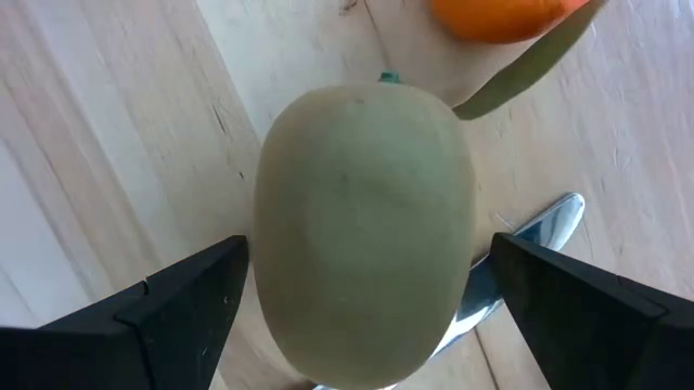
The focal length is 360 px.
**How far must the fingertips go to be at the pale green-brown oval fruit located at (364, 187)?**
About 4.8 centimeters straight-line.

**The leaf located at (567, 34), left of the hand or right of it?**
Easy: right.

